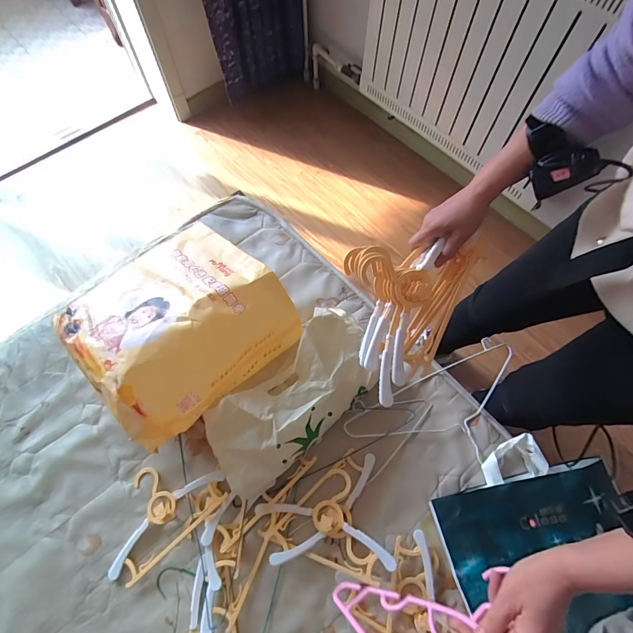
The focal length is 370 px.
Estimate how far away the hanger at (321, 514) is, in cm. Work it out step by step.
Endpoints: (268, 562), (396, 562)
True span: about 24.0 cm
Span in pixels = 396 - 268 = 128 px
Distance = focal length * true span / span in pixels = 370 * 24.0 / 128 = 69.4 cm
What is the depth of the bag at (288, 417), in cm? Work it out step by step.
Endpoints: (219, 467), (361, 330)
True span: about 39.5 cm
Span in pixels = sqrt((361 - 219)^2 + (467 - 330)^2) = 197 px
Distance = focal length * true span / span in pixels = 370 * 39.5 / 197 = 74.2 cm
